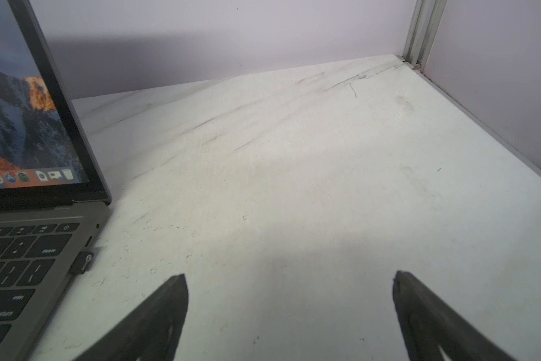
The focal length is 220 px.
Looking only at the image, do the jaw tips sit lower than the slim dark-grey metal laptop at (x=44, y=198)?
Yes
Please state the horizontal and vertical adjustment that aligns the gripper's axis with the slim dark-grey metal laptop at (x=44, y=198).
Left by 216 millimetres / down by 27 millimetres
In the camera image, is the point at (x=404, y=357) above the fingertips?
No
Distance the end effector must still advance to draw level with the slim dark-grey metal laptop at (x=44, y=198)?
95 millimetres
